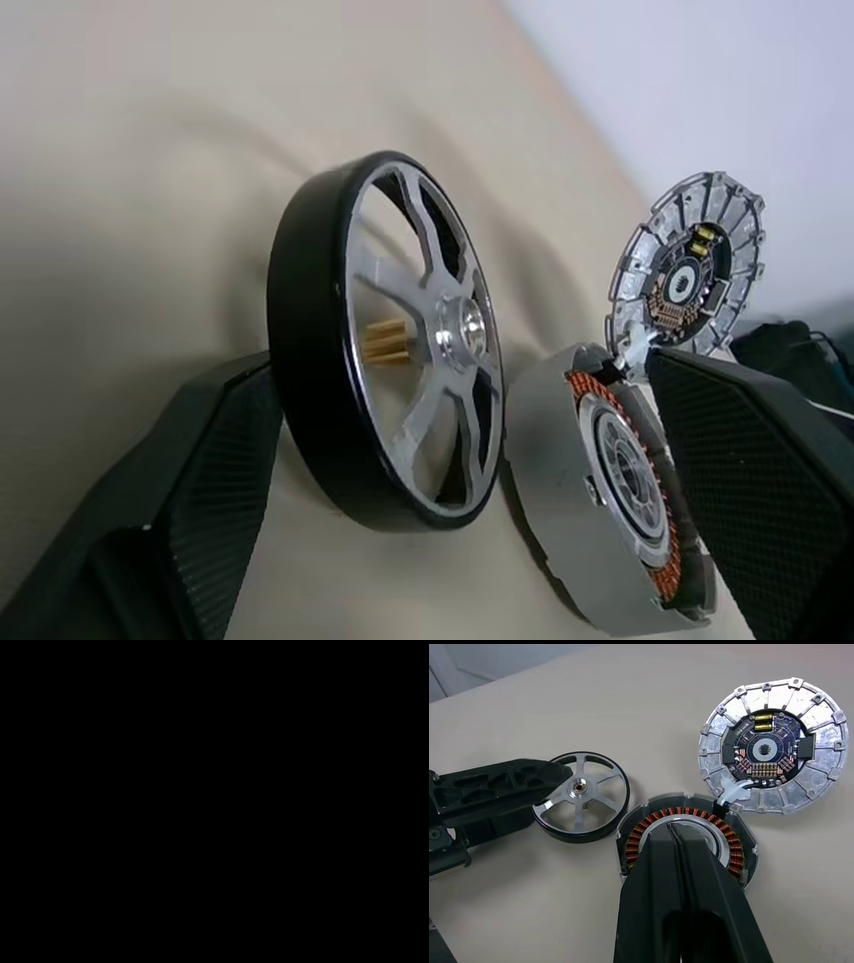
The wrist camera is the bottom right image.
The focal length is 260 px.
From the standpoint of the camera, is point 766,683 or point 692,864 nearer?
point 692,864

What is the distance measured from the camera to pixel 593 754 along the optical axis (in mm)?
229

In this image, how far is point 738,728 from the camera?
0.606ft

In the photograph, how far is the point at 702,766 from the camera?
0.196m

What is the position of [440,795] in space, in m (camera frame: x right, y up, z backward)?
(-0.107, 0.005, -0.140)

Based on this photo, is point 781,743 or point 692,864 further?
point 781,743

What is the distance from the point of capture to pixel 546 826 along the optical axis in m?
0.198

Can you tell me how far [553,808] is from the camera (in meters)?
0.215

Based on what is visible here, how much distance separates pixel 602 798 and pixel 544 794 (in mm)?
51

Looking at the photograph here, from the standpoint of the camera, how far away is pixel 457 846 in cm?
15.3

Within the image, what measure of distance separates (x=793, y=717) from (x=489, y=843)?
0.248 m

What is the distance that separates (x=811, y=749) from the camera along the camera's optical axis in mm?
161

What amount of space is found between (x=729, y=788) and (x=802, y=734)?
0.184ft

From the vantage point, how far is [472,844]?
19.5cm

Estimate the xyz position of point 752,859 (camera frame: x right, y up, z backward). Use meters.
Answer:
(0.069, -0.034, -0.159)

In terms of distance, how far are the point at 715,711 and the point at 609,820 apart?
4.42 inches

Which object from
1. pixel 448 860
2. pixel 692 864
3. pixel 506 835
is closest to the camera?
pixel 692 864

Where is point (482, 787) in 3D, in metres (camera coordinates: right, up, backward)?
(-0.087, 0.009, -0.143)

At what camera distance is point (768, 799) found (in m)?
0.174

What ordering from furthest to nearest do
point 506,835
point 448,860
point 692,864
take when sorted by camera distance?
point 506,835
point 448,860
point 692,864

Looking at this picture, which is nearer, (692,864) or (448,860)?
(692,864)

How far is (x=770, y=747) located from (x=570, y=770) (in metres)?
0.136
